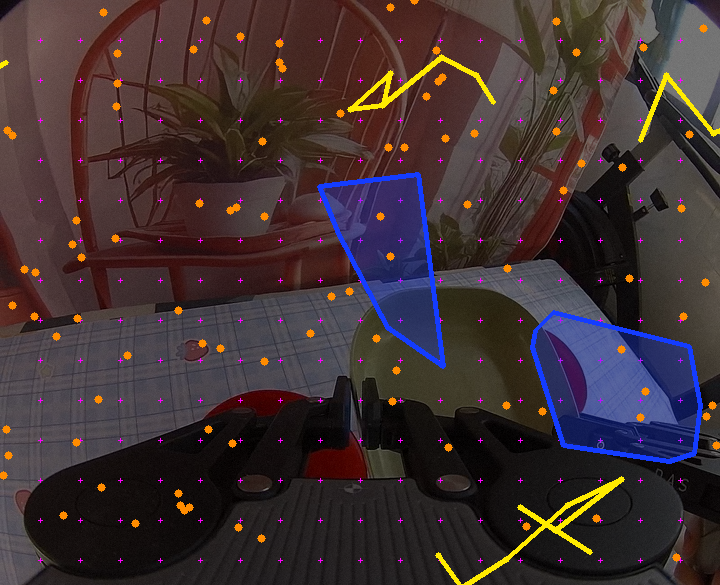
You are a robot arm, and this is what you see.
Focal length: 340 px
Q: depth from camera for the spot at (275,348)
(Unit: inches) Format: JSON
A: {"answer_in": 12.0}
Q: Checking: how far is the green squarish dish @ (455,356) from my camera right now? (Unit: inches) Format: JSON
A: {"answer_in": 7.9}
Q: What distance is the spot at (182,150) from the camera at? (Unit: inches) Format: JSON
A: {"answer_in": 12.2}
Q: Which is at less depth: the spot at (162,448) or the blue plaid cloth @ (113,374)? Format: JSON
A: {"answer": "spot at (162,448)"}
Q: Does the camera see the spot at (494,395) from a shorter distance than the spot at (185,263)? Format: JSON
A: {"answer": true}
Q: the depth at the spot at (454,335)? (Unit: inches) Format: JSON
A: {"answer_in": 8.2}
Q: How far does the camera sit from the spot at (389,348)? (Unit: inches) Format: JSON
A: {"answer_in": 7.7}
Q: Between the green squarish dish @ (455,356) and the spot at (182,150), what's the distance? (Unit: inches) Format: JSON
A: {"answer_in": 13.4}
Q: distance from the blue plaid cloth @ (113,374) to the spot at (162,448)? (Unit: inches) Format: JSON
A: {"answer_in": 9.5}
